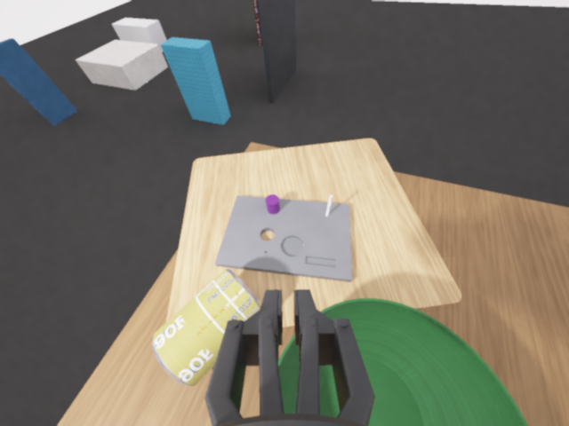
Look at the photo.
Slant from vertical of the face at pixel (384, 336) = 45 degrees
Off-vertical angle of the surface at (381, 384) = 90 degrees
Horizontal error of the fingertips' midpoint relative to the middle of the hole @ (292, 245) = 123 millimeters
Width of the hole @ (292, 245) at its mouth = 36 millimeters
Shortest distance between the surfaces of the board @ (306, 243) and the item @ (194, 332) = 21 millimeters
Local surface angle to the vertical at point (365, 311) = 23 degrees
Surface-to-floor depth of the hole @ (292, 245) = 5 millimeters
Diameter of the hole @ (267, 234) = 25 millimeters
